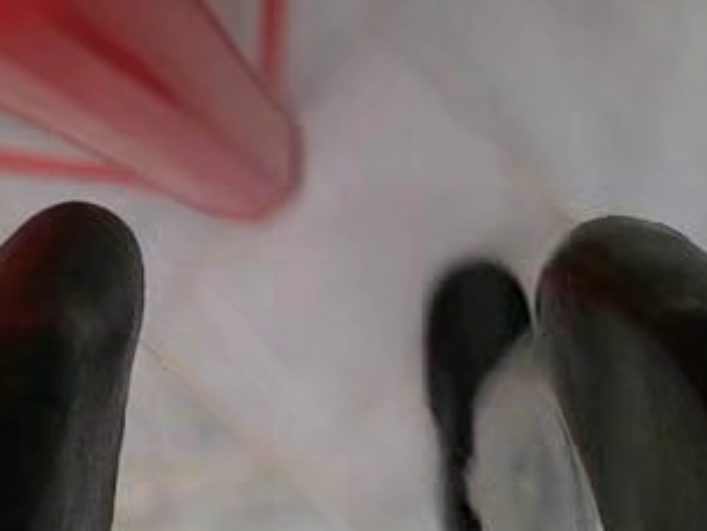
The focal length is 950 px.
The distance between the lens and the surface at 610,75 is 63.1 centimeters.
As for the surface at 66,399 and the surface at 439,307, the farther away is the surface at 439,307.
Looking at the surface at 119,70 and the surface at 594,84, the camera sits closer to the surface at 119,70.
